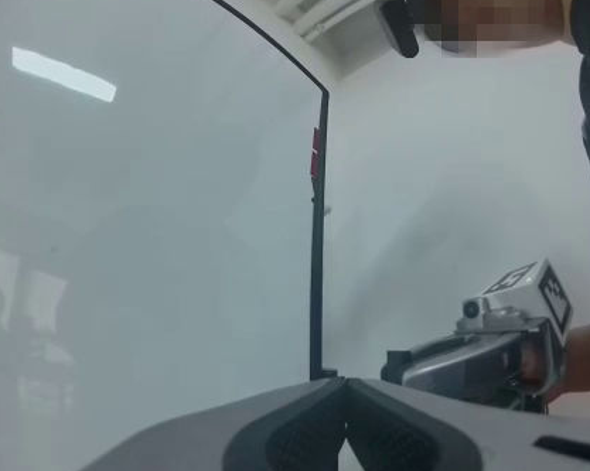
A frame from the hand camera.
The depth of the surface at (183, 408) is 5.8 in.
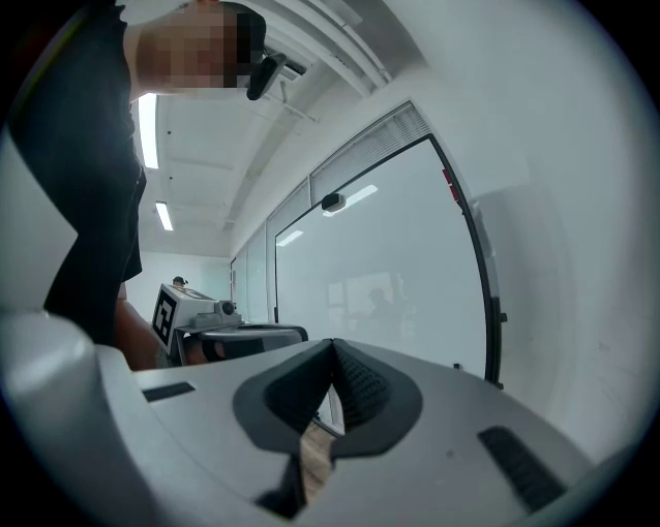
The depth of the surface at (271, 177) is 90.4 in.
